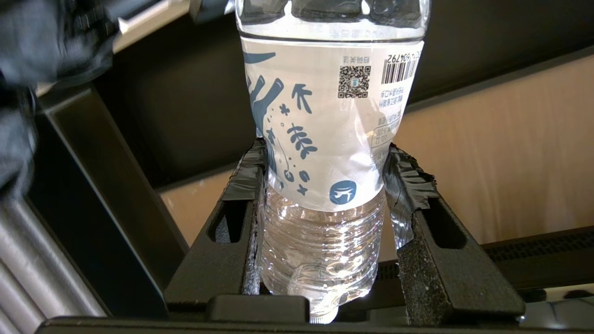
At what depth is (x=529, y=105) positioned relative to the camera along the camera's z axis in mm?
391

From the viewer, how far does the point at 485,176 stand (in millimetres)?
435

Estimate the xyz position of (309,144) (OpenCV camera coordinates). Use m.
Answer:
(0.004, -0.008, 0.104)

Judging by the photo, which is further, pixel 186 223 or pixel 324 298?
pixel 186 223

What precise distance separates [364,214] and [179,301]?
82 mm

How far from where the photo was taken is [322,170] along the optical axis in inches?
4.28

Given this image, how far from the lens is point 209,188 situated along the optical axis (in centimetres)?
54.0

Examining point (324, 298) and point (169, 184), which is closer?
point (324, 298)

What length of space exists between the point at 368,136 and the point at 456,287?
5.5 cm

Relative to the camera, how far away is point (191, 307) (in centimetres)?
6.3

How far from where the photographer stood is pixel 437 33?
394 mm

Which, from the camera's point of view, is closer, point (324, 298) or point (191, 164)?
point (324, 298)

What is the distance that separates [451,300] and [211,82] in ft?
1.56

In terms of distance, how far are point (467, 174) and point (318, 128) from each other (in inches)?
16.36

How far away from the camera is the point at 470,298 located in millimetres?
66

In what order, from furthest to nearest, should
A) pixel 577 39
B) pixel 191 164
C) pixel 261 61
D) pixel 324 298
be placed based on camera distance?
pixel 191 164 > pixel 577 39 > pixel 324 298 > pixel 261 61

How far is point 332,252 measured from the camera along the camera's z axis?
131 millimetres

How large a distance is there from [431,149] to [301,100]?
390mm

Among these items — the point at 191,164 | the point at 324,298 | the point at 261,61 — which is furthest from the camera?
the point at 191,164

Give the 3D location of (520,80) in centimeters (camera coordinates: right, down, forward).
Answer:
(28.8, -11.3, 38.3)

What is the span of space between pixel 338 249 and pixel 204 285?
7.5 centimetres

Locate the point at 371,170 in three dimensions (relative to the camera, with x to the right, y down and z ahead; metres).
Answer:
(0.028, 0.001, 0.116)

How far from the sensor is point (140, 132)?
535 mm
